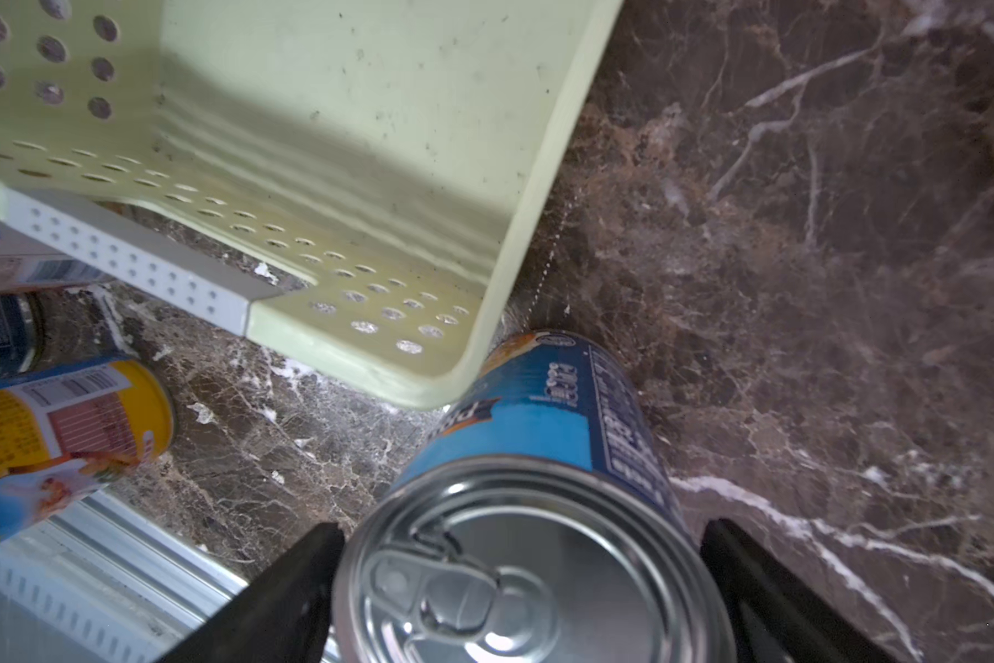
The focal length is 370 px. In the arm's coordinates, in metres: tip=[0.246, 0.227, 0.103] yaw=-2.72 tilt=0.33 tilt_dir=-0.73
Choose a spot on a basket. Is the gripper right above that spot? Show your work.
Basket: pixel (347, 134)
Where the gripper would land: (520, 544)
Error right in the image ~ -0.095 m
Error up in the image ~ 0.121 m
Image right, in the arm's axes = (cos(yaw), sin(yaw)) = (cos(-2.72), sin(-2.72)) = (-0.912, -0.409)
Image up, in the arm's axes = (-sin(yaw), cos(yaw)) = (0.409, -0.912)
Move = error right * image right + error up * image up = -0.095 * (-0.912, -0.409) + 0.121 * (0.409, -0.912) = (0.136, -0.071) m
New position = tip + move = (0.246, 0.227) + (0.136, -0.071) = (0.382, 0.156) m
Length of the move = sqrt(0.136**2 + (-0.071)**2) = 0.153 m
Lined up (within 0.02 m)? 0.153 >= 0.02, so no
